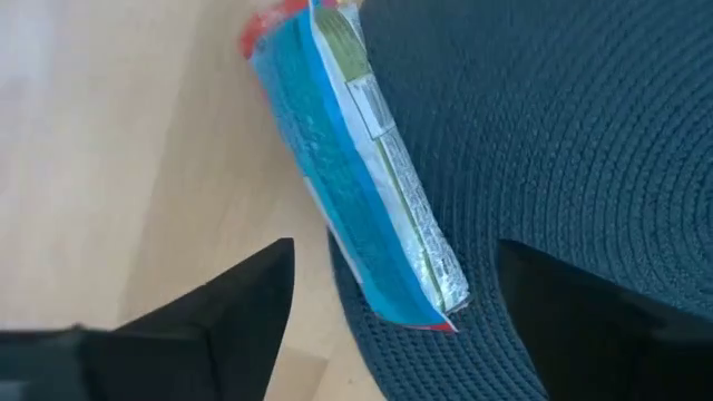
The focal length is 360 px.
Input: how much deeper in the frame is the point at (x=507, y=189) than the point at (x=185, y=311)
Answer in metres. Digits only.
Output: 0.089
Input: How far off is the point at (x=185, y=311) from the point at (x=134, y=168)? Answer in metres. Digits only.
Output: 0.104
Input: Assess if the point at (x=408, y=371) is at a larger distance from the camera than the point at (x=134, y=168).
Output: Yes
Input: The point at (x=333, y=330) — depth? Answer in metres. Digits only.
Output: 0.164
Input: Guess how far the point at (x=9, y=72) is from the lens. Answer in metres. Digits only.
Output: 0.131
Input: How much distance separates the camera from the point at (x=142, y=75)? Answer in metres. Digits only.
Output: 0.133
